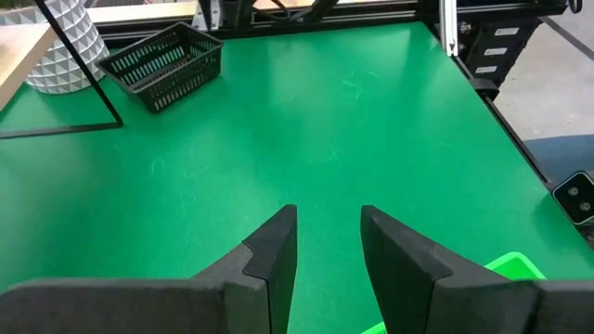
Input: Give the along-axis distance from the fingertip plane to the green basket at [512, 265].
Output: 9.8 cm
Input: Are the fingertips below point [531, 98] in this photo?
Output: yes
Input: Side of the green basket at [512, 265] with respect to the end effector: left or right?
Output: right
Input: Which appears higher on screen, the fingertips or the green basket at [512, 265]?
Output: the fingertips
